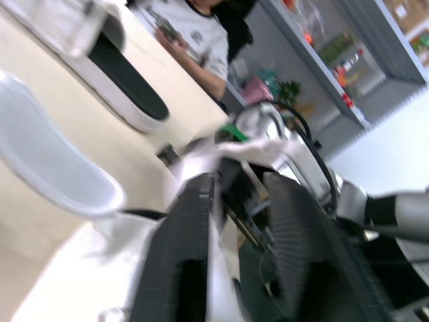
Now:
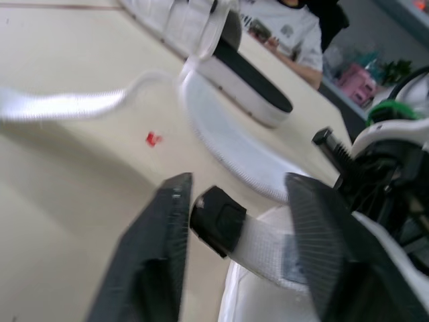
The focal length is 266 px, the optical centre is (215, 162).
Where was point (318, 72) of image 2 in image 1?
[223, 81]
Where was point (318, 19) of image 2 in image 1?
[226, 31]
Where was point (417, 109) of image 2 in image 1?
[248, 133]
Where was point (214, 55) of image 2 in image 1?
[89, 55]
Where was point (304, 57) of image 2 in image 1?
[212, 65]
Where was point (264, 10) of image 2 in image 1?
[176, 12]
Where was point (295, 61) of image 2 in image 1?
[203, 67]
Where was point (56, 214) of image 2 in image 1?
out of view
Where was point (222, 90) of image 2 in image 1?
[95, 92]
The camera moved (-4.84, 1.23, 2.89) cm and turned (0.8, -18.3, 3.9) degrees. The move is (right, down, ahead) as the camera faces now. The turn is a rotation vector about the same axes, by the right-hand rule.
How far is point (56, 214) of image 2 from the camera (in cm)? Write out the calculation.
Match in image 1: out of view, so can't triangulate
Depth ≈ 11.7 cm
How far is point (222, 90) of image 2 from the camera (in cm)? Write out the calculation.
Match in image 1: (95, 92)
Lens distortion: small
With the camera's turn undone = (95, 92) rotated by (-0.8, 18.3, -3.9) degrees = (183, 107)
Shift in x = 183 − 222 = -39 px
Pixels from centre = 183 − 215 = -32 px
Depth = (focal length × move right − pixels from centre × move ahead) / shift = (266 × (-4.84) − (-32) × 2.89) / (-39) = (-1287.44 − (-92.48)) / (-39) = -1194.96 / (-39) = 30.6 cm
